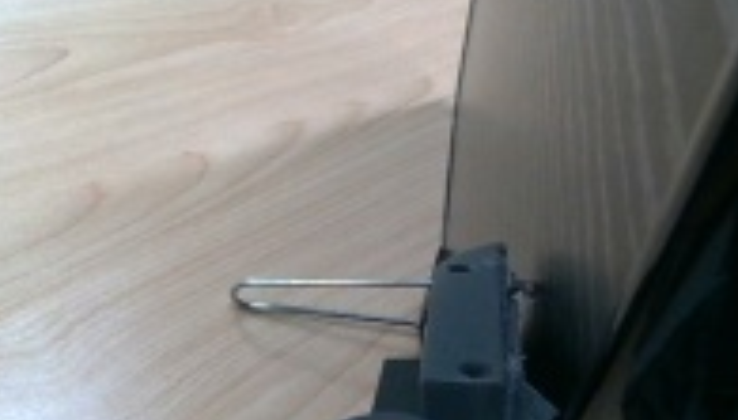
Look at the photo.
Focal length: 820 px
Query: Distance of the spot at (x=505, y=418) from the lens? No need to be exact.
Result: I'd say 8cm.
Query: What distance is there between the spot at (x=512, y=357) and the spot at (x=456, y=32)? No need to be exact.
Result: It comes to 37cm.
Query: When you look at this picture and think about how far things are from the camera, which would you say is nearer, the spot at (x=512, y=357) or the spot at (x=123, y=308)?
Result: It's the spot at (x=512, y=357).
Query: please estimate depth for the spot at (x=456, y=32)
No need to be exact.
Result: Roughly 45cm.
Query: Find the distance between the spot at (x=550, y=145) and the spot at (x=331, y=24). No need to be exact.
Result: Estimated: 30cm.
